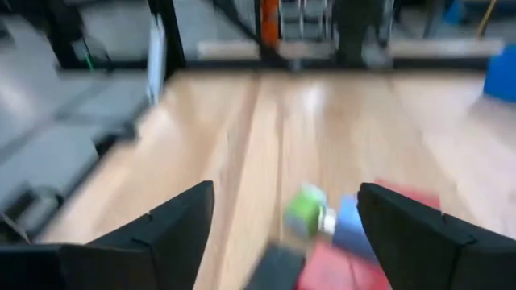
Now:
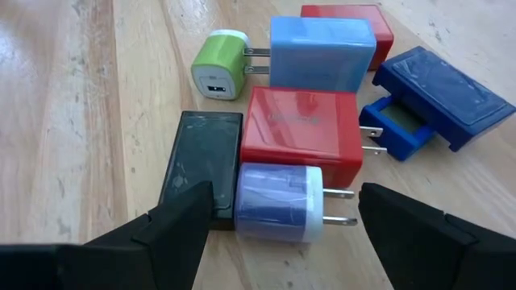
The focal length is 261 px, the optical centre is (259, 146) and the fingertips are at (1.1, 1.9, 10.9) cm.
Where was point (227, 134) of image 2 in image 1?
[292, 266]
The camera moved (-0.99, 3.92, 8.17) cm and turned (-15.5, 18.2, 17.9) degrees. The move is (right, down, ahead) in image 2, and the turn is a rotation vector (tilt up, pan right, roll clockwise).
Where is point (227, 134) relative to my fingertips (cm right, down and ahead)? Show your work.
In image 1: (292, 266)
Lens distortion: small
With the camera's turn undone = (292, 266) rotated by (15.5, -18.2, -17.9) degrees = (232, 186)
Shift in y = 186 − 134 = 52 px
Pixels from centre = 186 − 146 = 40 px
Depth = (focal length × move down − pixels from centre × move ahead) ÷ shift = (261 × 3.92 − 40 × 8.17) ÷ 52 = (1023.12 − 326.8) ÷ 52 = 696.32 ÷ 52 = 13.4 cm
Right of the camera = (x − centre x) × depth ÷ focal length = (227 − 259) × 13.4 ÷ 261 = -1.6 cm
Down from the camera = (y − centre y) × depth ÷ focal length = (134 − 146) × 13.4 ÷ 261 = -0.6 cm
From the fingertips = (right, down, depth) − fingertips = (-1.6, -0.6, 13.4) − (1.1, 1.9, 10.9) = (-2.7, -2.5, 2.5) cm
Between the fingers? no
